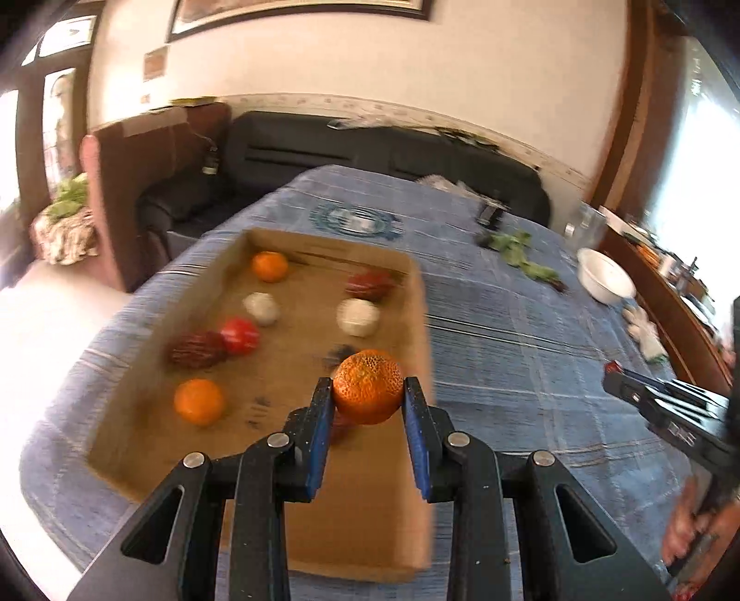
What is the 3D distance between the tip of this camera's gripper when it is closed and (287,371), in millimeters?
104

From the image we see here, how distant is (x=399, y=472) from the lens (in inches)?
6.66

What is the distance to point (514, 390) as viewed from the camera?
9.63 inches

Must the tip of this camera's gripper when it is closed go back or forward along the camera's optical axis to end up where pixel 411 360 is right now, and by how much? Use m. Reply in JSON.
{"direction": "forward", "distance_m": 0.096}

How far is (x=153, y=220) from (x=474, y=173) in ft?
5.178

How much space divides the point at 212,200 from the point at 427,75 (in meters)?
1.324

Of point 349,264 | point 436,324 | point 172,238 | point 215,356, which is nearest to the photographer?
point 215,356

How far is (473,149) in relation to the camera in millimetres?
1212

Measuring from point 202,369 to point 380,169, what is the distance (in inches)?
50.92

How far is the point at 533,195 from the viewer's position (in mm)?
1194

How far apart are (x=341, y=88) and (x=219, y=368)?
5.475ft

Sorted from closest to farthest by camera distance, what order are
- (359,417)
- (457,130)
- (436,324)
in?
(359,417), (436,324), (457,130)

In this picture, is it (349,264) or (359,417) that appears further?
(349,264)

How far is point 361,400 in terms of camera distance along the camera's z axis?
0.345ft

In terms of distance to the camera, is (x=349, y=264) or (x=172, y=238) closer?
(x=349, y=264)

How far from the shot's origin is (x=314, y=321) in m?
0.261

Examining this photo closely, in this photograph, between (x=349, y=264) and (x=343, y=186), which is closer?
(x=349, y=264)

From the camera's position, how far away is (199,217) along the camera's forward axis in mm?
1113

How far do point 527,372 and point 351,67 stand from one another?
1.706 metres

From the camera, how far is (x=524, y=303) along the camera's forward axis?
35.6cm

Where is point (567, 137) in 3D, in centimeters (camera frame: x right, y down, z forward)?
(116.3, -101.5, 112.7)

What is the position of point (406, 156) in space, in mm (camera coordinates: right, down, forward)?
(183, -743, 1220)

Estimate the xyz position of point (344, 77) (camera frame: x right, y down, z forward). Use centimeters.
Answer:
(-13.4, -131.3, 119.9)

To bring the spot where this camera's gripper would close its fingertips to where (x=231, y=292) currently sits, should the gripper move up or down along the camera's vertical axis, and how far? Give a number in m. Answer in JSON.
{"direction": "up", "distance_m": 0.054}

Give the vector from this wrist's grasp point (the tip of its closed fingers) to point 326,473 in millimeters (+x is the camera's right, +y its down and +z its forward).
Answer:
(-27, 69, 29)

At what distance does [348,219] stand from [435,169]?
100.3 cm

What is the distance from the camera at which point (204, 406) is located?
0.155 m
